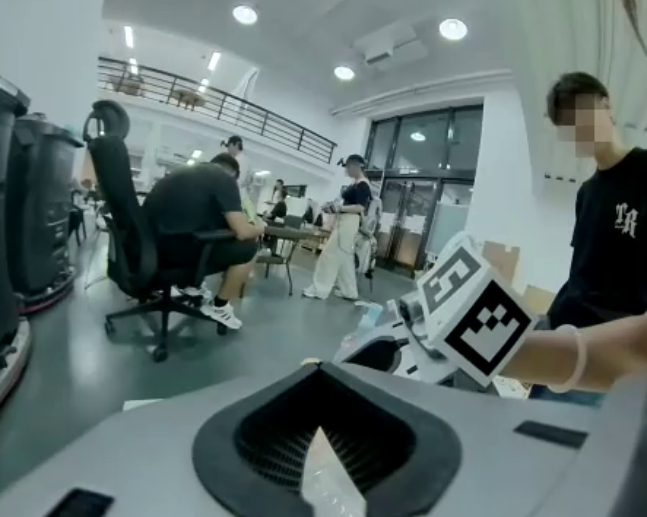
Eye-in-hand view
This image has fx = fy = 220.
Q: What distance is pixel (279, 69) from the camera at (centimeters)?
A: 485.4 cm
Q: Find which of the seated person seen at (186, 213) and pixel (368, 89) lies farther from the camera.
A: pixel (368, 89)
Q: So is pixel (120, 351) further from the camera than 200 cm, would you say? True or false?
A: false
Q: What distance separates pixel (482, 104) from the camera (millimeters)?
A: 3773 mm
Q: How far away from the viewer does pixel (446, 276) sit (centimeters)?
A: 16.4 cm
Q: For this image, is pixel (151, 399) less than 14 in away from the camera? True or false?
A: false
